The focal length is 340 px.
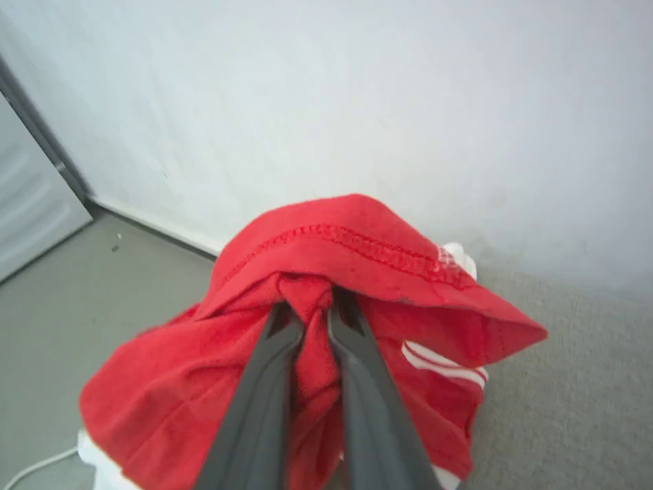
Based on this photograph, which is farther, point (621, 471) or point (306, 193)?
point (306, 193)

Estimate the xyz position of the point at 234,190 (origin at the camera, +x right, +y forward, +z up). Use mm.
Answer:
(-175, 636, 102)

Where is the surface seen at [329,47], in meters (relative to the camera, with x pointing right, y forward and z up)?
(0.002, 0.336, 0.201)

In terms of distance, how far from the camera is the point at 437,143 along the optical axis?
0.34m

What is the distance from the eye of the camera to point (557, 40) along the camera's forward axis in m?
0.23

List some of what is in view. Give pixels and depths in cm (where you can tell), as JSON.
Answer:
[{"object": "pale wall", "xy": [440, 100], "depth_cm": 30.9}, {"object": "garment", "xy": [371, 261]}]

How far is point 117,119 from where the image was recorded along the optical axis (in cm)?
72.2

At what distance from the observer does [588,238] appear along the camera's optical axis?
312 millimetres

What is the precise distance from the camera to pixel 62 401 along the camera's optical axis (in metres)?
0.69

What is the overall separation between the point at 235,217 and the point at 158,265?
0.40 metres

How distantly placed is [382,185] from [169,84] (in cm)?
38.9

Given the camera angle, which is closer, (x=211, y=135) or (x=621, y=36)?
(x=621, y=36)

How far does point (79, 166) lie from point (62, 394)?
766mm

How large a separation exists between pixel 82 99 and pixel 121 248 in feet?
1.54

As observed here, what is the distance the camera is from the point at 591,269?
33.0 cm

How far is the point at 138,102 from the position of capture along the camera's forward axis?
627 millimetres

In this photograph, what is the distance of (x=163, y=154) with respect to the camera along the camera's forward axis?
0.71 meters

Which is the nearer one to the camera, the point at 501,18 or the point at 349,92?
the point at 501,18
